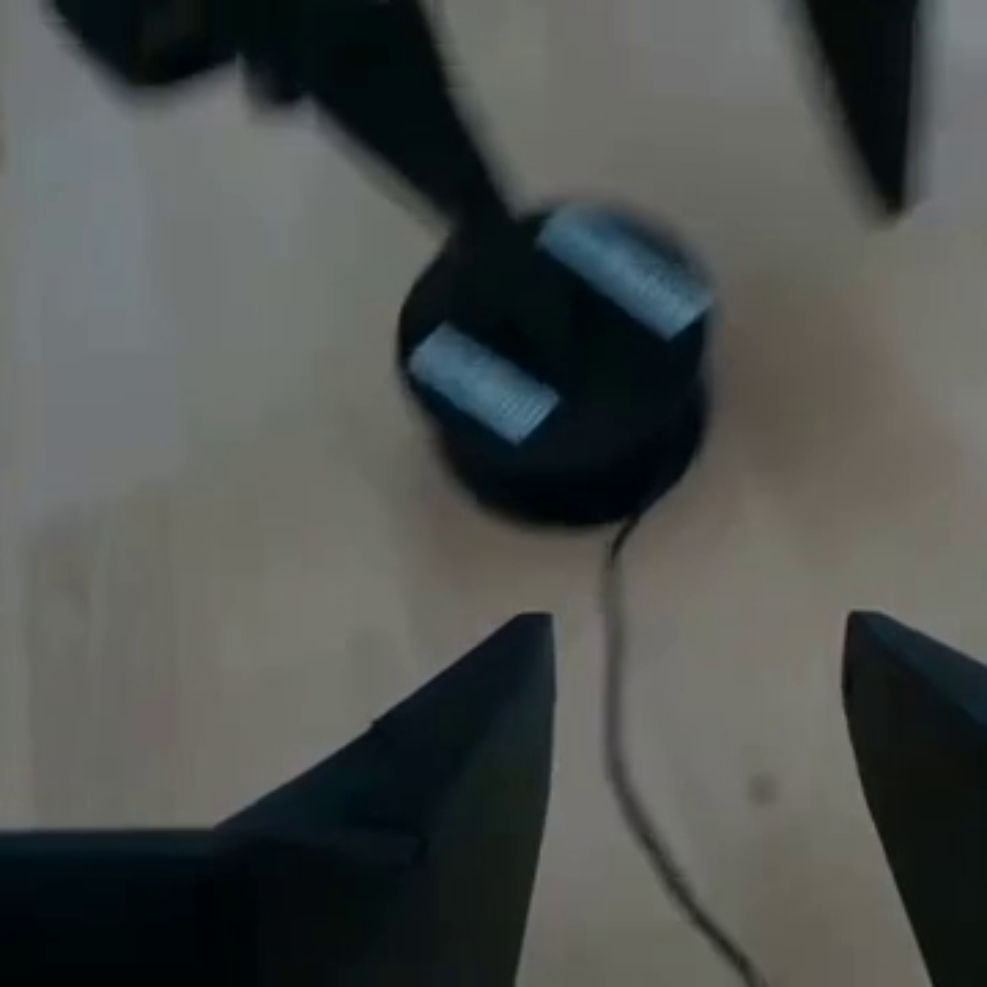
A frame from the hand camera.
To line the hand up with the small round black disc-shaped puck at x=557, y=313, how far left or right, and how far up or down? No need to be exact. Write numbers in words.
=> Twenty-three millimetres to the left, then twenty-seven millimetres up
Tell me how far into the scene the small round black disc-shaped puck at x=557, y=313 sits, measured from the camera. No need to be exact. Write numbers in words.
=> One hundred seventy-six millimetres
